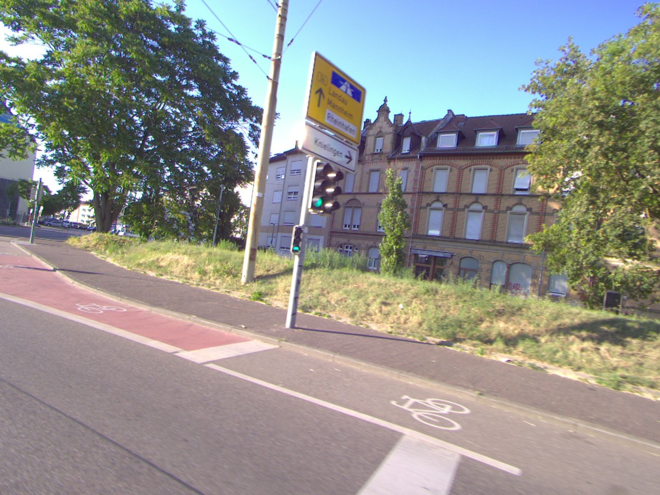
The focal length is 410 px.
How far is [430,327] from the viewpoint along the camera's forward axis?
828 centimetres

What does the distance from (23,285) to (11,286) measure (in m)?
0.33

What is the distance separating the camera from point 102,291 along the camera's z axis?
8776 mm

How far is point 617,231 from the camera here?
1178 cm

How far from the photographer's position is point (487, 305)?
8.69 m

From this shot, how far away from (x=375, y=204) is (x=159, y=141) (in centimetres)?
1930

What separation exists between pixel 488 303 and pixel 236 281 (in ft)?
23.1

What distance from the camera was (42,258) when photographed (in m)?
13.8

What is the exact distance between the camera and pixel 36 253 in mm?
15025

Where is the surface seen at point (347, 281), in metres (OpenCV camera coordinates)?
(0.48, 0.88, 10.99)

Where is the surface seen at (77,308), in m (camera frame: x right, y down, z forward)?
(-4.48, 1.04, 7.06)

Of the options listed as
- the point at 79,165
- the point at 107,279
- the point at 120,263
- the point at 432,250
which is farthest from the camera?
the point at 432,250

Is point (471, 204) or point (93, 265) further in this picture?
point (471, 204)

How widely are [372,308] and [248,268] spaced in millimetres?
4345

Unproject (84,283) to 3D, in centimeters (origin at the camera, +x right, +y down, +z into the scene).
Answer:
(-585, 82, 950)

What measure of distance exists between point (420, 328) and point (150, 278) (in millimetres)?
8185

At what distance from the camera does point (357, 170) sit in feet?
27.4

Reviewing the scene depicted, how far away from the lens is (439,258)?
40.4 meters

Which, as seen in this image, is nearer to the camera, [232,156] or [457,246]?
[232,156]

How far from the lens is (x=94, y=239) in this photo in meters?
25.2

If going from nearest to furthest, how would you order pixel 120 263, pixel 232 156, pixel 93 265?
pixel 93 265, pixel 120 263, pixel 232 156

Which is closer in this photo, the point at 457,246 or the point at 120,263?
the point at 120,263

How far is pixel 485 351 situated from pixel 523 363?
639 mm
